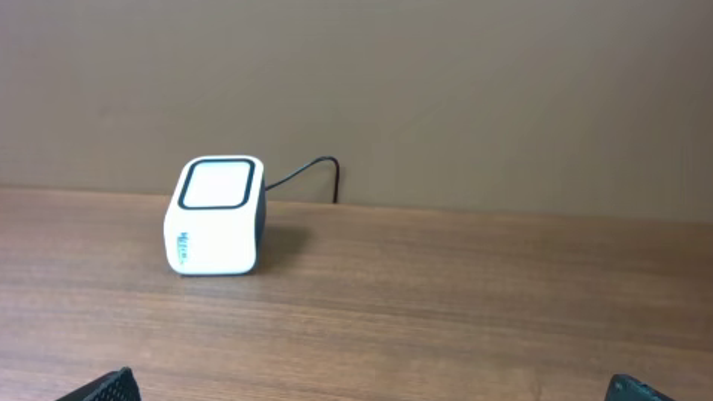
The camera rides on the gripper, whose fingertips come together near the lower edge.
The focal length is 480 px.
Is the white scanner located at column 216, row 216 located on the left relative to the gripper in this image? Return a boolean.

True

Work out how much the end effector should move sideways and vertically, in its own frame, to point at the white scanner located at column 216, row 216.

You'd move 15.2 cm to the left and 12.1 cm down.

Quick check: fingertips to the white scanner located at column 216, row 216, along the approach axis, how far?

35.5 cm from the fingertips.

